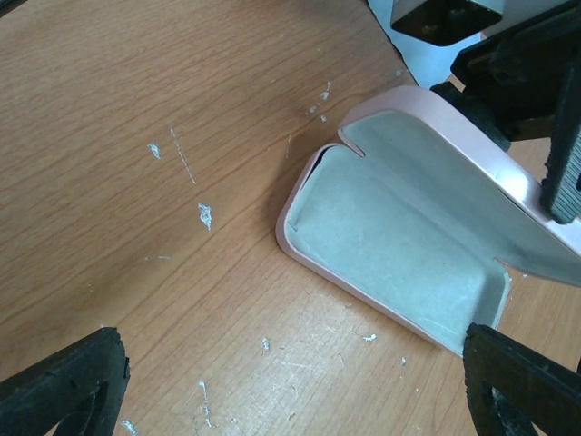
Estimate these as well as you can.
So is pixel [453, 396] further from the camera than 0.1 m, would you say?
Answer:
Yes
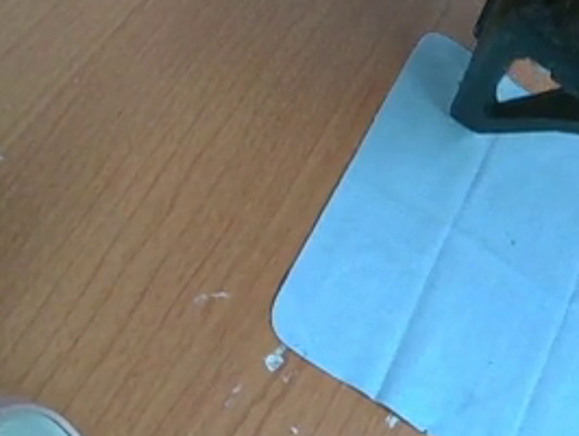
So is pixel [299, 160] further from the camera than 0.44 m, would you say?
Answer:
No
